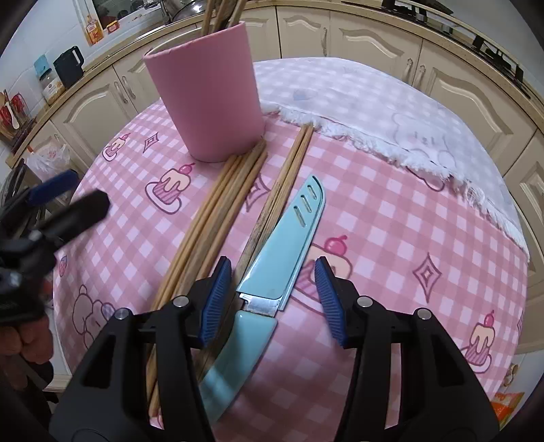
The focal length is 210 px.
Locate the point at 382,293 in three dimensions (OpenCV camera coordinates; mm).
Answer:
(68, 53, 112)

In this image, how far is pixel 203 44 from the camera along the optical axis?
92 millimetres

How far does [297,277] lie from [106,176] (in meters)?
0.249

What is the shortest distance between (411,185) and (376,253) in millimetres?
71

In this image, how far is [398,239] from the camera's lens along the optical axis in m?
0.128

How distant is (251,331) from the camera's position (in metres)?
0.108

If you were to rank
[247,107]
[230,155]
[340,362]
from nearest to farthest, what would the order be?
[340,362]
[247,107]
[230,155]

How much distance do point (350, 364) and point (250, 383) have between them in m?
0.061

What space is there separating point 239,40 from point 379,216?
0.158 metres

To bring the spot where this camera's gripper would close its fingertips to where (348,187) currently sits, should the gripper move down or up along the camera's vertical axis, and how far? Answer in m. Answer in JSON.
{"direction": "up", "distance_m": 0.053}

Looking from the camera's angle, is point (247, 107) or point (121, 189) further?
point (121, 189)

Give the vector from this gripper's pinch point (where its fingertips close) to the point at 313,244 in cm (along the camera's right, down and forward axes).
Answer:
(2.5, -1.4, 0.6)

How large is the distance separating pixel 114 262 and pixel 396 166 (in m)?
0.260

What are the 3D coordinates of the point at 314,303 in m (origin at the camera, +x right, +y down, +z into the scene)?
(0.024, 0.056, 0.116)

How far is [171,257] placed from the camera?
0.140 metres

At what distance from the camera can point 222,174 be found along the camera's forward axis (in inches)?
6.73

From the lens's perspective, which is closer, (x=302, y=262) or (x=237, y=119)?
(x=302, y=262)

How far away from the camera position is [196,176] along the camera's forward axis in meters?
0.176

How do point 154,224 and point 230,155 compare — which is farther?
point 230,155

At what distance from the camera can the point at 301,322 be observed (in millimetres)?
110

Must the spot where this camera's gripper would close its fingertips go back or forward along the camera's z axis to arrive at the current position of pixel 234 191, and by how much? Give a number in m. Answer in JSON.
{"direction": "forward", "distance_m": 0.032}

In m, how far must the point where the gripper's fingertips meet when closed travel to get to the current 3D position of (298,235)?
0.025

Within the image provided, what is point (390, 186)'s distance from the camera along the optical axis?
0.492 ft

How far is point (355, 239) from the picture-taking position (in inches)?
5.22

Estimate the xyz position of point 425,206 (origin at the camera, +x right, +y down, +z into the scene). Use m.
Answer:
(0.121, -0.002, 0.137)

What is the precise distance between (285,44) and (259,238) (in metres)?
1.194

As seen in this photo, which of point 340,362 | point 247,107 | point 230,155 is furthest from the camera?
point 230,155
